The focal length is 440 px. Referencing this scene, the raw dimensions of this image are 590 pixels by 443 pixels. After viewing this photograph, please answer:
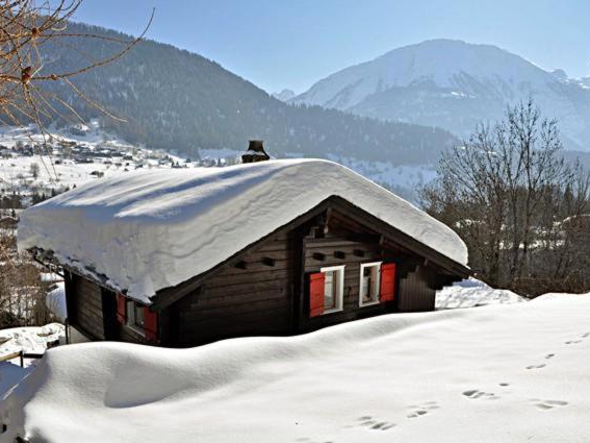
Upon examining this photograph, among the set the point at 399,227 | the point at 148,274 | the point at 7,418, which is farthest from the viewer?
the point at 399,227

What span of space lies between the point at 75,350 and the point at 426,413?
3.28 m

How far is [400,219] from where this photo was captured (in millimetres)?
9738

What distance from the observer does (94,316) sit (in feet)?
35.0

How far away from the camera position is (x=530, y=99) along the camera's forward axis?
2150 centimetres

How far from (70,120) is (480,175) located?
23.3 m

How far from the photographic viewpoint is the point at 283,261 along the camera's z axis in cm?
874

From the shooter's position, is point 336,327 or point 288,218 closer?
point 336,327

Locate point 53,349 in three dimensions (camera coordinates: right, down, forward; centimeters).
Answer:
(-236, 125, 427)

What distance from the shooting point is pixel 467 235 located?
2328 cm

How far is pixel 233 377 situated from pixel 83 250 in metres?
5.51

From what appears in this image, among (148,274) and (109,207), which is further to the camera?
(109,207)

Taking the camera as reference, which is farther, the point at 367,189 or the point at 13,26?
the point at 367,189

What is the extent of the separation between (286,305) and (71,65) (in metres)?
6.14

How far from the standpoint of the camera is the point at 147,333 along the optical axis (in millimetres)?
8101

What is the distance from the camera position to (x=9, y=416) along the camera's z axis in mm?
3739

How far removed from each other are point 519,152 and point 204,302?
2022 centimetres

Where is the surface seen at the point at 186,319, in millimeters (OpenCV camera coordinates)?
(-1874, 1694, 7551)

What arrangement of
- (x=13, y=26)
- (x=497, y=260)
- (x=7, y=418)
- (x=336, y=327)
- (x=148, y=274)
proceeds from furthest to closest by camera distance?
(x=497, y=260) > (x=148, y=274) > (x=336, y=327) > (x=7, y=418) > (x=13, y=26)

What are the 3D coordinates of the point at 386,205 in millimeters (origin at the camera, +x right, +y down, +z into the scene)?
(2002, -342, 9499)

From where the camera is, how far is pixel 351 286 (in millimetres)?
10005

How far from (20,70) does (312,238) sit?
703cm

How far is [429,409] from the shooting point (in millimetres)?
3096
